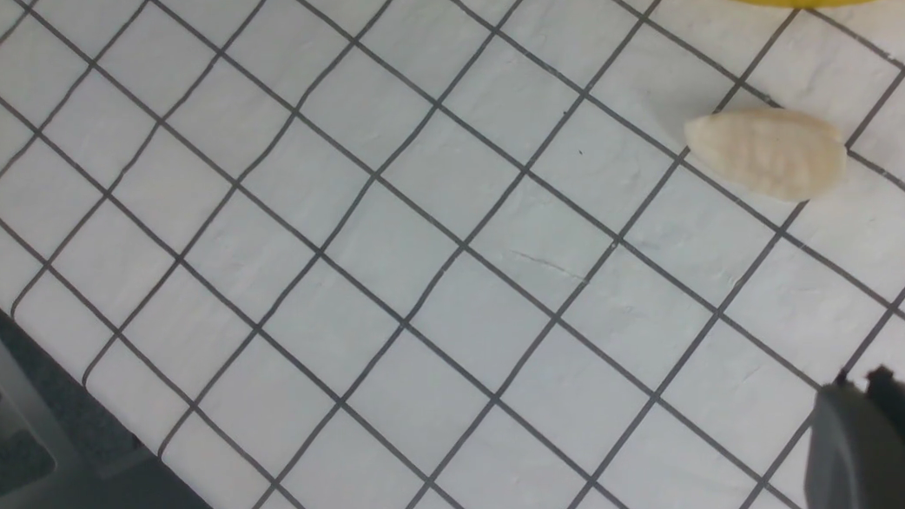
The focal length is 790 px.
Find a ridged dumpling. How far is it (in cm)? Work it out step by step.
Pixel: (765, 152)
Opposite edges: (686, 138), (845, 165)
Size in pixels = √((845 − 686)² + (165 − 138)²) = 161 px
True size ≈ 5.9 cm
Depth = focal length × true size / size in pixels = 790 × 5.9 / 161 = 29.0 cm
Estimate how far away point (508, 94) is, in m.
0.332
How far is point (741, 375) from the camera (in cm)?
29.5
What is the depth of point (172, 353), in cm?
33.6
